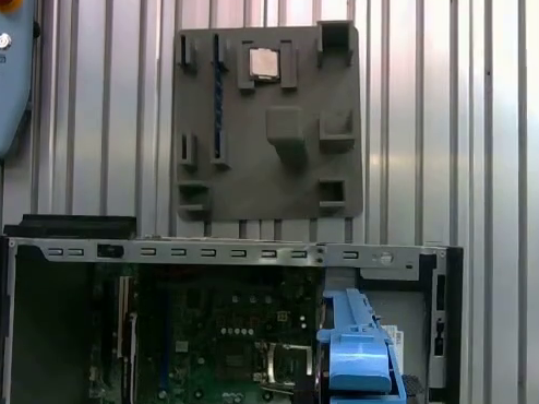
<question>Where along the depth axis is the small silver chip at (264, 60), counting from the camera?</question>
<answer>~479 mm.</answer>
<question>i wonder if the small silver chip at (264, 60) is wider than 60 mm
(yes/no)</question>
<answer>No.</answer>
